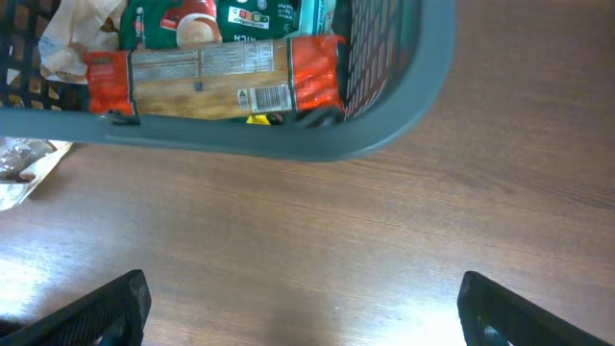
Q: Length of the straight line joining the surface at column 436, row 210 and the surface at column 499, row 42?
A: 25.3 centimeters.
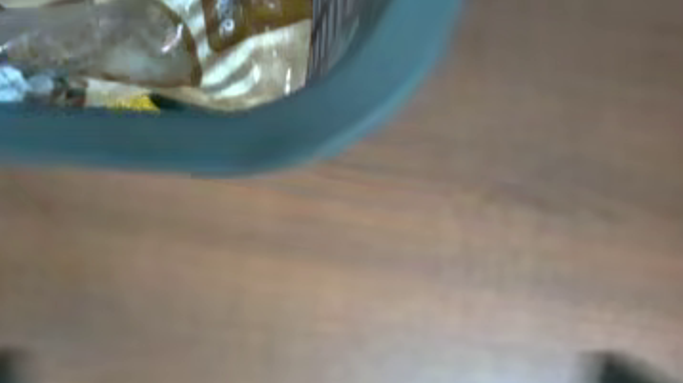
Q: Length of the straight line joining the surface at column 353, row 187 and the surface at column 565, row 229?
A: 15.6 centimeters.
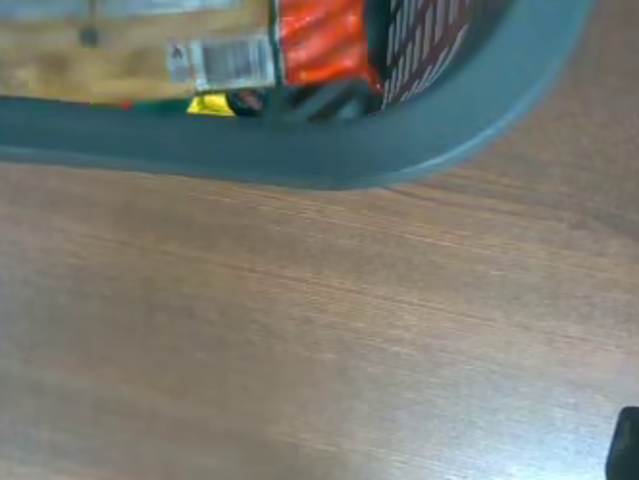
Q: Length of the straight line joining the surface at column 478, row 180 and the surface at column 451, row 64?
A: 28.2 centimeters.
